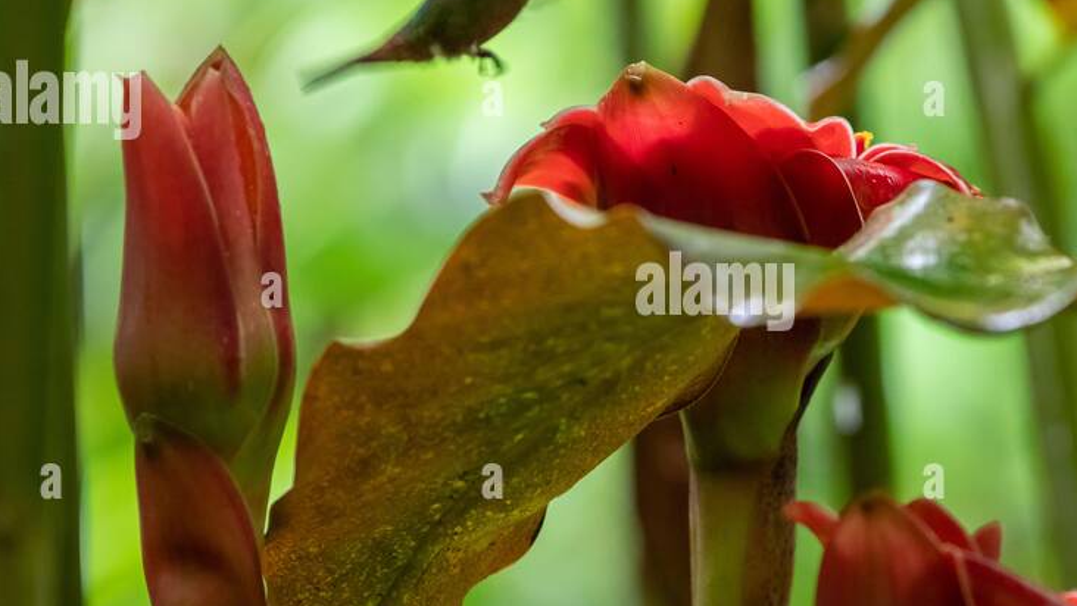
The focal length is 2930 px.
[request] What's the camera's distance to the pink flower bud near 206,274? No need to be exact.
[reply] Close to 76cm.
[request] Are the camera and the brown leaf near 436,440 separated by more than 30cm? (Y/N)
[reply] Y
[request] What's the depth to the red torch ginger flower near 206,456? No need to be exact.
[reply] The red torch ginger flower near 206,456 sits about 75cm away.
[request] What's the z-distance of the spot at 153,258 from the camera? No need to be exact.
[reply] About 75cm from the camera.
